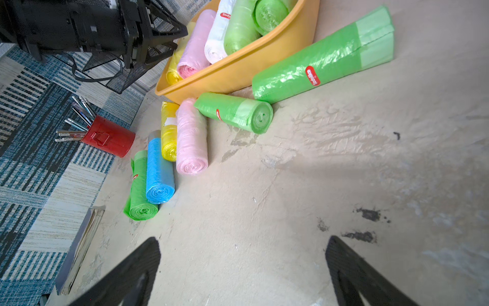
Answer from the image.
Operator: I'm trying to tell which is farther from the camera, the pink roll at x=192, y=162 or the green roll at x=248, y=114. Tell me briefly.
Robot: Looks like the pink roll.
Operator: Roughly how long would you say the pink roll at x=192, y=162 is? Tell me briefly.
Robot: Looks like 14.1 cm.
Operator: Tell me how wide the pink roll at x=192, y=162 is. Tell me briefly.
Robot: Just about 5.0 cm.
